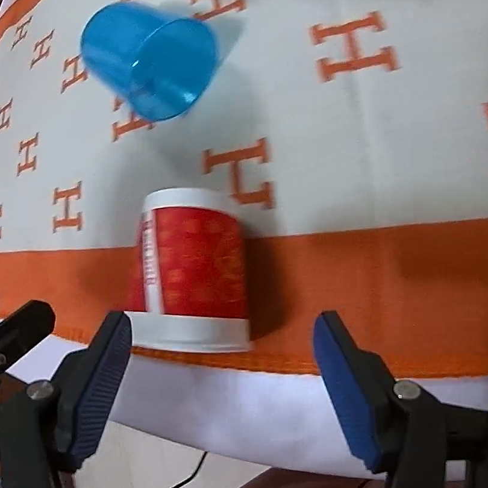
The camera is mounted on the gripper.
1. What is the length of the red paper cup seen at <188, 288> at its widest or tallest, whichever is longer? Report lengths in millimeters.
75mm.
2. is the red paper cup seen at <188, 288> over 40mm wide
Yes or no?
Yes.
3. depth from camera for the red paper cup seen at <188, 288>
Report lengths in millimeters.
159mm.
